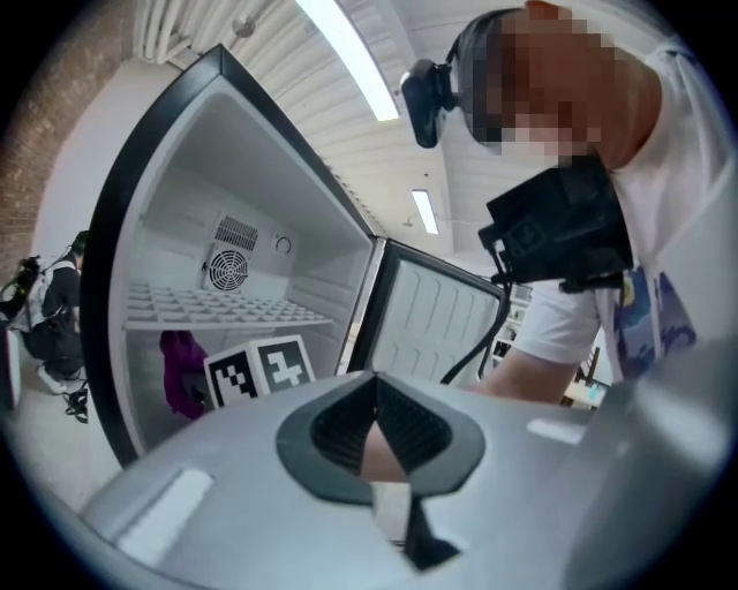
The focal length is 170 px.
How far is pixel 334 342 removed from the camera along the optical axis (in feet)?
1.21

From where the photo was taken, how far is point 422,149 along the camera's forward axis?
163.7 cm

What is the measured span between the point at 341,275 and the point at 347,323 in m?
0.11

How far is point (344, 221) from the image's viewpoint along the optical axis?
268 millimetres

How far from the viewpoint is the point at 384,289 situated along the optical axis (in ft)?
1.17

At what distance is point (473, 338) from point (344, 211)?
0.44 meters

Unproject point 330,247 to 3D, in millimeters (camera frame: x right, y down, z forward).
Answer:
(-100, -99, 399)

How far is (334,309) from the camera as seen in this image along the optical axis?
0.38 m

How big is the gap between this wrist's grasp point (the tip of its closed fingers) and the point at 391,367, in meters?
0.30

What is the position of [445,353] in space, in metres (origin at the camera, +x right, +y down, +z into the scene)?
(0.186, 0.165, 0.405)

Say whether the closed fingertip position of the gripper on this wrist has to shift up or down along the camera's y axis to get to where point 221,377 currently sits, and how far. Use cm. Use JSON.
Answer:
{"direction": "down", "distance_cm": 2.1}

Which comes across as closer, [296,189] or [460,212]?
[296,189]

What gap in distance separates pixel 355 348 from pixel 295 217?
28.8cm

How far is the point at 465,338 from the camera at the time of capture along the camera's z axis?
415 millimetres

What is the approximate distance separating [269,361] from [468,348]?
0.46 meters

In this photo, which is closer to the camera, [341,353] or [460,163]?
[341,353]

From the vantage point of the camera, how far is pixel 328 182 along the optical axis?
0.19m

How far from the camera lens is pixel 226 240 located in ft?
0.83

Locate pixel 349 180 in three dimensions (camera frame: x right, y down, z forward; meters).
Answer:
(-0.393, -1.887, 2.712)

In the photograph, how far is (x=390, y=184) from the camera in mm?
2548

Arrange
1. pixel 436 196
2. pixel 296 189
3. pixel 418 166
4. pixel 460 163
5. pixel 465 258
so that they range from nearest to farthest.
pixel 296 189 < pixel 460 163 < pixel 418 166 < pixel 436 196 < pixel 465 258

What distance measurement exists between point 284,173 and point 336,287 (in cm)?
25.7

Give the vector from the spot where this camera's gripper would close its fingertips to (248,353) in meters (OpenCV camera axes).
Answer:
(-0.106, -0.002, 0.005)

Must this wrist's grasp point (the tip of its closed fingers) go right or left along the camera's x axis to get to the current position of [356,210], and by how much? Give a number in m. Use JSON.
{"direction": "left", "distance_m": 0.034}

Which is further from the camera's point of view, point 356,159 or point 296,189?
point 356,159

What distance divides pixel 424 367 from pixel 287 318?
331 mm

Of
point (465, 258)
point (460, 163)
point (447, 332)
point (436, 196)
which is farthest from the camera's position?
point (465, 258)
